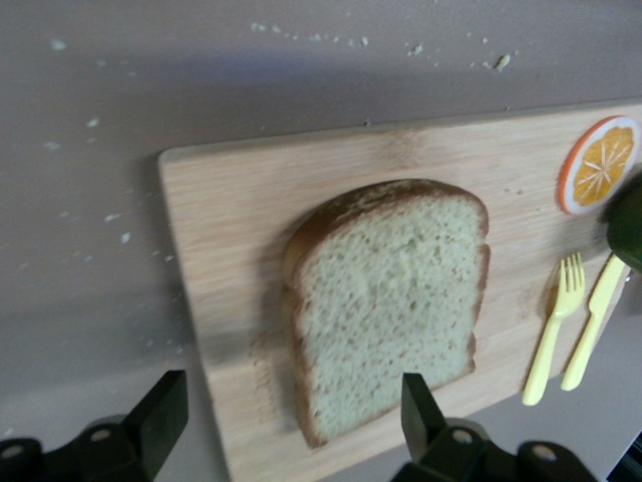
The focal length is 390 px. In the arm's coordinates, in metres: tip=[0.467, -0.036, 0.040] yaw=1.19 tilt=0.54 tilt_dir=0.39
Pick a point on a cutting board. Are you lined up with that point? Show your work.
Cutting board: at (239, 196)
Where the gripper would land: (275, 336)
Error right in the picture: about -0.010 m
Error up in the picture: about 0.076 m
Picture right, in the arm's axes = (cos(yaw), sin(yaw)) = (cos(1.19), sin(1.19)) = (0.372, 0.928)
Picture up, in the arm's axes = (-sin(yaw), cos(yaw)) = (-0.928, 0.372)
Move = error right * picture right + error up * picture up = -0.010 * (0.372, 0.928) + 0.076 * (-0.928, 0.372) = (-0.074, 0.019) m
Goal = tip + move = (0.467, -0.036) + (-0.074, 0.019) = (0.393, -0.017) m
Length of the move = sqrt((-0.074)^2 + 0.019^2) = 0.076 m
Lined up (within 0.02 m)? 0.076 >= 0.02, so no
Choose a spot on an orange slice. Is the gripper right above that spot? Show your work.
Orange slice: at (600, 161)
Where the gripper would land: (275, 336)
Error right in the picture: about 0.192 m
Error up in the picture: about 0.066 m
Picture right, in the arm's axes = (cos(yaw), sin(yaw)) = (cos(1.19), sin(1.19)) = (0.372, 0.928)
Picture up, in the arm's axes = (-sin(yaw), cos(yaw)) = (-0.928, 0.372)
Move = error right * picture right + error up * picture up = 0.192 * (0.372, 0.928) + 0.066 * (-0.928, 0.372) = (0.010, 0.203) m
Goal = tip + move = (0.467, -0.036) + (0.010, 0.203) = (0.477, 0.167) m
Length of the move = sqrt(0.010^2 + 0.203^2) = 0.203 m
Lined up (within 0.02 m)? 0.203 >= 0.02, so no
